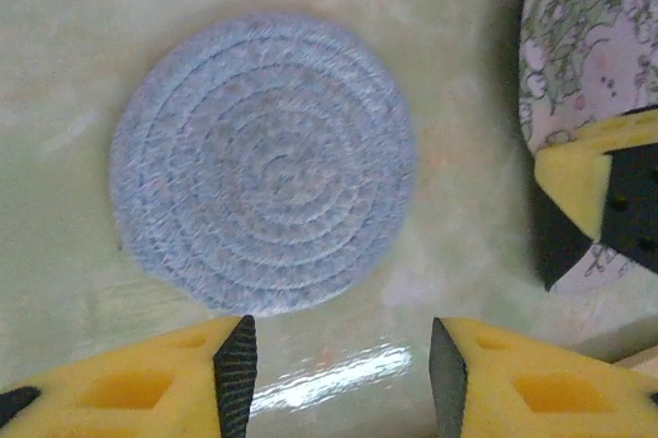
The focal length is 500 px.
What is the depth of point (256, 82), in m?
0.163
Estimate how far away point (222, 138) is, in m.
0.160
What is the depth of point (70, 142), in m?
0.146
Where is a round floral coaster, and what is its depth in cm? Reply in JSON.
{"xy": [610, 43], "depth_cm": 24.4}
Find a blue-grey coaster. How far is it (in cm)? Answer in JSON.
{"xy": [264, 147], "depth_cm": 16.7}
